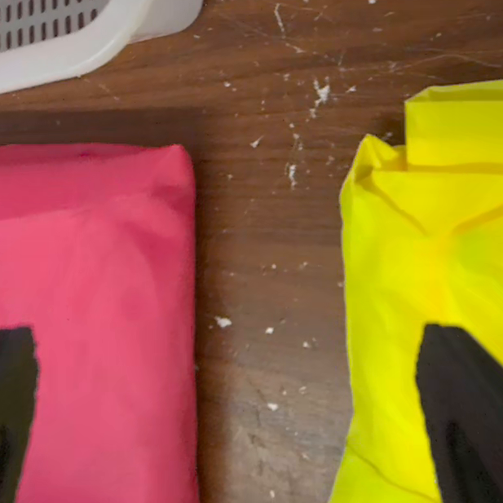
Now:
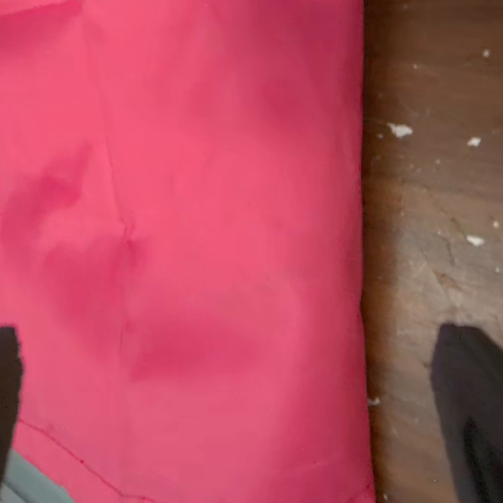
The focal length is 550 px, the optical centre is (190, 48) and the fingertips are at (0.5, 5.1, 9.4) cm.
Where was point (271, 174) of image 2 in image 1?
[127, 365]
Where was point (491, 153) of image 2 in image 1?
[279, 338]
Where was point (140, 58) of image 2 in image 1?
[33, 272]
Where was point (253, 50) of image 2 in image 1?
[116, 268]
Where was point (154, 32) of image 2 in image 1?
[46, 252]
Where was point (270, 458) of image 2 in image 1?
out of view
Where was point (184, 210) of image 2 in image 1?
[60, 397]
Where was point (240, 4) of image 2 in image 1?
[109, 235]
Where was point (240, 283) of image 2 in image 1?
[100, 456]
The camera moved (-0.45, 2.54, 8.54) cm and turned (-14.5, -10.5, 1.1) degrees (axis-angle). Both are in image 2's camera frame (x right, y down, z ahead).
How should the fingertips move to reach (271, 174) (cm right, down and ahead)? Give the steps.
Match in image 1: (127, 365)
Lens distortion: small
Without the rotation = (127, 365) rotated by (14.5, 10.5, -1.1) degrees = (234, 199)
Disparity in x = 234 - 271 = -37 px
Pixels from centre = 234 - 190 = 44 px
Depth = (focal length · move right - pixels from centre · move ahead) / disparity = (550 · (-0.45) - 44 · 8.54) / (-37) = (-247.5 - 375.76) / (-37) = -623.26 / (-37) = 16.8 cm
Right of the camera ≈ 2.5 cm
Down from the camera ≈ 3.6 cm
Offset = (right, down, depth) - fingertips = (2.5, 3.6, 16.8) - (0.5, 5.1, 9.4) = (2.0, -1.5, 7.4) cm
Between the fingers? no
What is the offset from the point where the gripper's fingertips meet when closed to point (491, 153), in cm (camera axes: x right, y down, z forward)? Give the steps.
Match in image 1: (279, 338)
Lens distortion: small
Without the rotation = (279, 338) rotated by (14.5, 10.5, -1.1) degrees = (378, 184)
Disparity in x = 378 - 491 = -113 px
Pixels from centre = 378 - 190 = 188 px
Depth = (focal length · move right - pixels from centre · move ahead) / disparity = (550 · (-0.45) - 188 · 8.54) / (-113) = (-247.5 - 1605.52) / (-113) = -1853.02 / (-113) = 16.4 cm
Right of the camera ≈ 8.9 cm
Down from the camera ≈ 2.9 cm
Offset = (right, down, depth) - fingertips = (8.9, 2.9, 16.4) - (0.5, 5.1, 9.4) = (8.4, -2.2, 7.0) cm
Between the fingers? no
